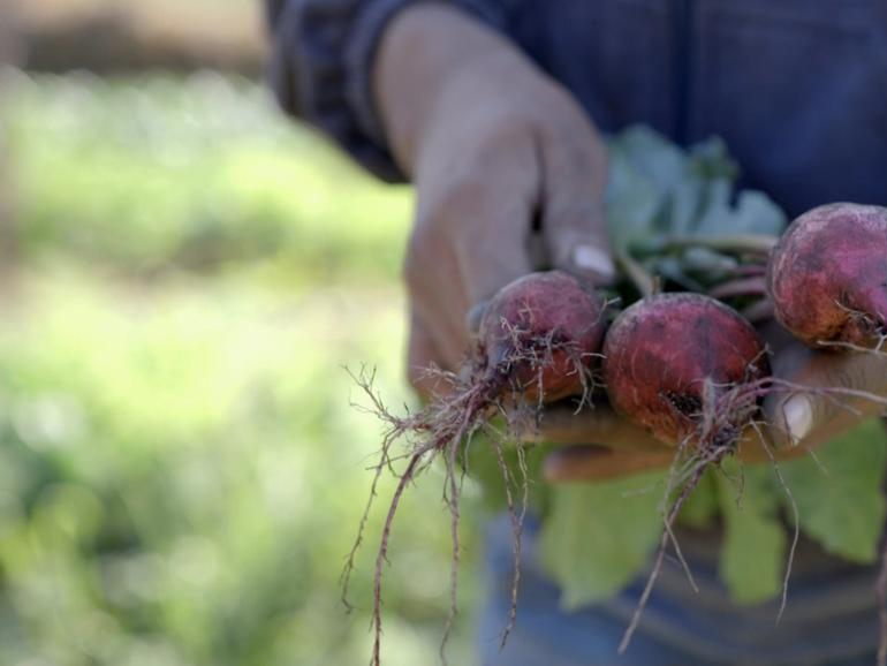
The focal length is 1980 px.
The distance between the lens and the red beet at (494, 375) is 68 cm.
